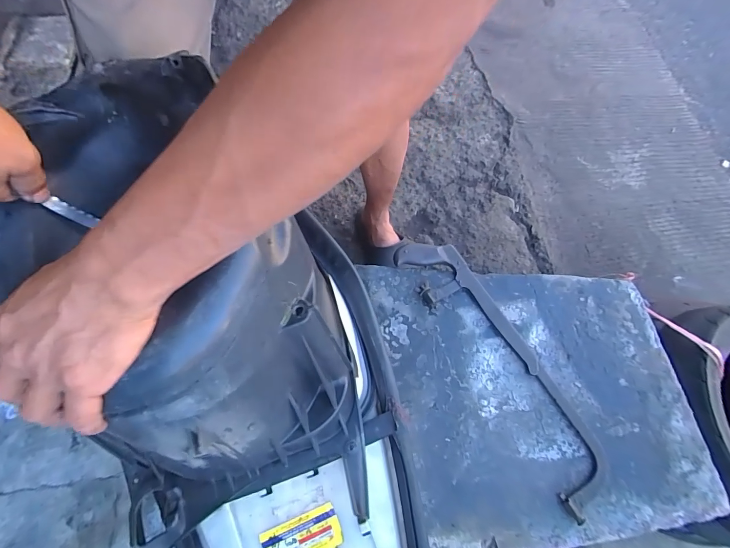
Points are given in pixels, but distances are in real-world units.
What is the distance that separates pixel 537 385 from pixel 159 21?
0.69m

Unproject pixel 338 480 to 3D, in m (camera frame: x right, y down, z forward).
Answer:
(-0.032, 0.245, 0.410)

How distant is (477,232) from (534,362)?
0.52m

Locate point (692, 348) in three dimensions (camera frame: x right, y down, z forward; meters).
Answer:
(0.623, 0.141, 0.656)

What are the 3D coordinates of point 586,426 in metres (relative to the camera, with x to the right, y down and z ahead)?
(0.329, 0.226, 0.512)

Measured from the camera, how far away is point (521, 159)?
1176mm

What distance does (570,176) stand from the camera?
1.24m

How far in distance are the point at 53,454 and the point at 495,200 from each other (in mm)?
1125

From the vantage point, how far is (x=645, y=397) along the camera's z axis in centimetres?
54.1

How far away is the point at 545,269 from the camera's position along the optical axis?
3.510 ft

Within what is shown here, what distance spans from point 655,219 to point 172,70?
59.01 inches

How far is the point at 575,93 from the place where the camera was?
52.82 inches

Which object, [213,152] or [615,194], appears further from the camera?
[615,194]

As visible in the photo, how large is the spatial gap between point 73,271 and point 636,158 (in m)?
1.63

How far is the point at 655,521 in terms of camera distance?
0.47 meters

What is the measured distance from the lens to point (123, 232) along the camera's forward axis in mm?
200

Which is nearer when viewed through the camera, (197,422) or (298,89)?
(298,89)

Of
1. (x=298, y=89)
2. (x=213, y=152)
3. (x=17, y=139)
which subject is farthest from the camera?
(x=17, y=139)

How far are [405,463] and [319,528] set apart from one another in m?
0.12

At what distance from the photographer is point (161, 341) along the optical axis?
0.26 m

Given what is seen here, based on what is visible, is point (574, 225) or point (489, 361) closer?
point (489, 361)

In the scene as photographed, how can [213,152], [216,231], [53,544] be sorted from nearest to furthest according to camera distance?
[213,152] → [216,231] → [53,544]

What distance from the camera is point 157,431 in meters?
0.29
